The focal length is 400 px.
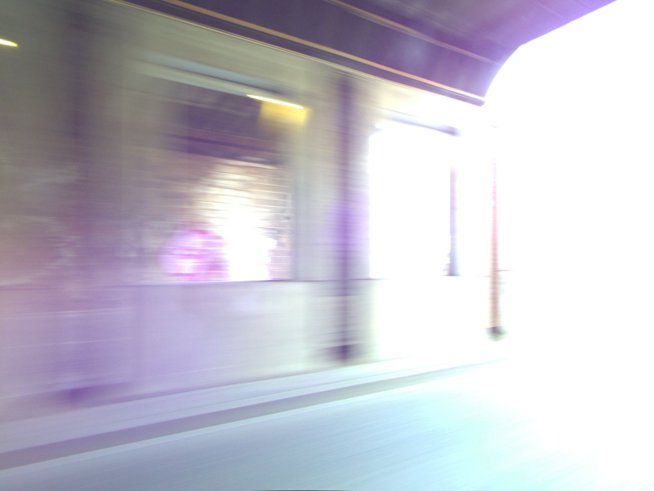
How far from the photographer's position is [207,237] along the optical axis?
10704mm

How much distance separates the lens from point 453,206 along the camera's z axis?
6.90 m

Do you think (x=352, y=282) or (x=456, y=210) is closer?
(x=352, y=282)

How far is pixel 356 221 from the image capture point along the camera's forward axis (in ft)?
18.4

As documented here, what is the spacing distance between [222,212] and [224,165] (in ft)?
4.09

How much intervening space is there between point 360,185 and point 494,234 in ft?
10.4

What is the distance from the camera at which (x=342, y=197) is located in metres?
5.47

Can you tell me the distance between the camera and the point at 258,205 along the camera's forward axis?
11.5m

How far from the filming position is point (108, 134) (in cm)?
404

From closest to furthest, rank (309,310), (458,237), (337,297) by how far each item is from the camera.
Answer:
1. (309,310)
2. (337,297)
3. (458,237)

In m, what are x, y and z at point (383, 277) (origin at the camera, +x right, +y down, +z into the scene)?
(0.80, 0.43, 5.76)

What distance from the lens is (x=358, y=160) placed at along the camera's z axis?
223 inches

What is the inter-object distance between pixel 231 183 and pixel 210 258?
6.82 feet

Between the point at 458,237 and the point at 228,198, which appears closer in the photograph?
the point at 458,237

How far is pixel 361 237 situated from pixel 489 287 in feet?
9.80

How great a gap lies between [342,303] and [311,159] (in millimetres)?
1889

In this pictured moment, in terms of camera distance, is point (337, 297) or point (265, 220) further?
point (265, 220)

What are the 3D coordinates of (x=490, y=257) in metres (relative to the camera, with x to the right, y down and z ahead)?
(2.86, 0.21, 7.22)

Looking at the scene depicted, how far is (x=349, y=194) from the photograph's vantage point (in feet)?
18.3

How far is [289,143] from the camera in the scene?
5136 mm

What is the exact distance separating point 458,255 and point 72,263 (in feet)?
18.1

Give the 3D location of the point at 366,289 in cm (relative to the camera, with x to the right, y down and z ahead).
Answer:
(53, 58, 556)

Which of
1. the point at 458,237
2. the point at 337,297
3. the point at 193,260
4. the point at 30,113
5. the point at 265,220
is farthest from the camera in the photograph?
the point at 265,220
